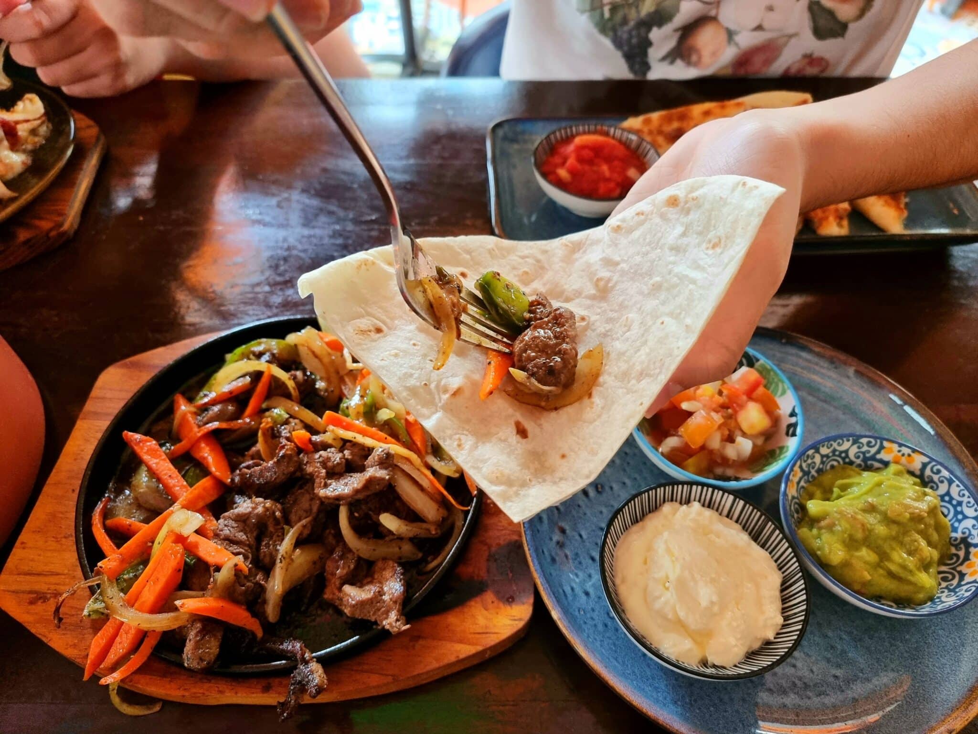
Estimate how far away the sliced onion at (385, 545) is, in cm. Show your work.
Edges: (338, 510), (420, 556)
Actual span ≈ 4.5 cm
Span in the image = √((420 - 338)² + (556 - 510)²) = 94 px
Focal length ≈ 700 px
Depth = focal length · actual span / span in the image = 700 · 4.5 / 94 = 33.5 cm
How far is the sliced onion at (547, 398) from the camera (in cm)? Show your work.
Edges: (500, 388), (603, 362)
Actual span ≈ 4.6 cm
Span in the image = √((603 - 500)² + (388 - 362)²) = 106 px
Depth = focal length · actual span / span in the image = 700 · 4.6 / 106 = 30.4 cm
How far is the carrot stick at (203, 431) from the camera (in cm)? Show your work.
Edges: (168, 453), (256, 423)
Actual span ≈ 4.8 cm
Span in the image = √((256 - 168)² + (453 - 423)²) = 93 px
Depth = focal length · actual span / span in the image = 700 · 4.8 / 93 = 36.1 cm
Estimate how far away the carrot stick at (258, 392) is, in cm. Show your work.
Edges: (271, 365), (246, 417)
Actual span ≈ 3.2 cm
Span in the image = √((271 - 246)² + (417 - 365)²) = 58 px
Depth = focal length · actual span / span in the image = 700 · 3.2 / 58 = 38.6 cm
